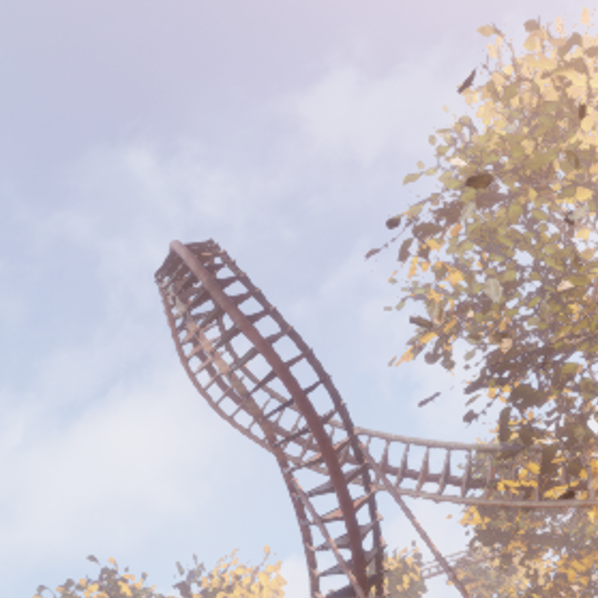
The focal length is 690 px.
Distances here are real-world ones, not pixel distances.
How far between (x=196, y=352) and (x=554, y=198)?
1566cm

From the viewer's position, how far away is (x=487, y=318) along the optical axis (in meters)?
25.6

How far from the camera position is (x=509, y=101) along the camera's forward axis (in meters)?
22.7

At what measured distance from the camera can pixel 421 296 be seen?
26.8 m

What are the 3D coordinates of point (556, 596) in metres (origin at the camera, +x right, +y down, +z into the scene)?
(12.99, 15.12, 36.82)

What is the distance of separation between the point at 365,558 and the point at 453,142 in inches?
577

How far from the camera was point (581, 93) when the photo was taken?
76.4ft

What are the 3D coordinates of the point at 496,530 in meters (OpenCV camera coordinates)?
(11.33, 13.39, 41.62)

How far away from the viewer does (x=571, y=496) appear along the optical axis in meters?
10.5

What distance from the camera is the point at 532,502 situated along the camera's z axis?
24.1m

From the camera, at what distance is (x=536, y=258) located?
2279 centimetres

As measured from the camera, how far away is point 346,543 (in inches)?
747

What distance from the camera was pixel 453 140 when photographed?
996 inches

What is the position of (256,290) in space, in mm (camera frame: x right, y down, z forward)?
(-1325, -299, 19926)
